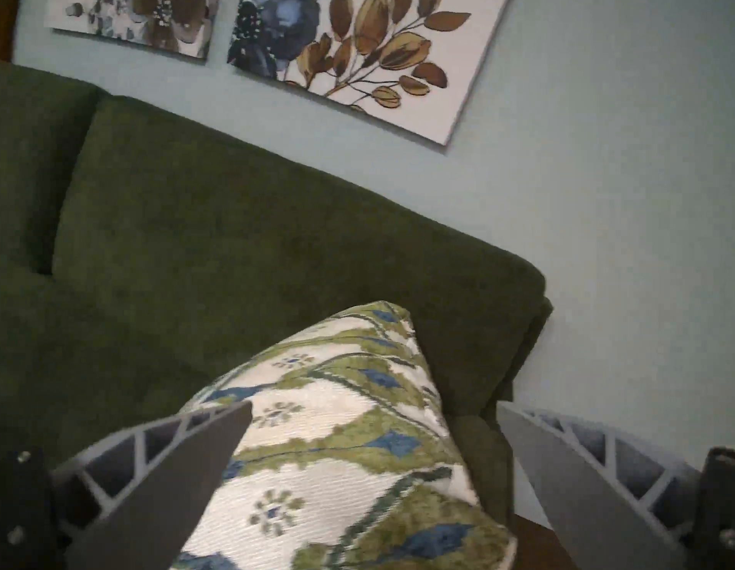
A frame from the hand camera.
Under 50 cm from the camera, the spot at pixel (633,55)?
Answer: no
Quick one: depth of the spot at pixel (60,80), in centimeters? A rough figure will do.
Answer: 78 cm
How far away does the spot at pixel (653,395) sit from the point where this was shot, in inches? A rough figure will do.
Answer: 36 in
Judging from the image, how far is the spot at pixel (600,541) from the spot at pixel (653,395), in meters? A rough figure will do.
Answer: 1.16 m
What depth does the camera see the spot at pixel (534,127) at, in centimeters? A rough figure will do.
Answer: 80 cm
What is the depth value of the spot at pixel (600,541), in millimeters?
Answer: 62 mm
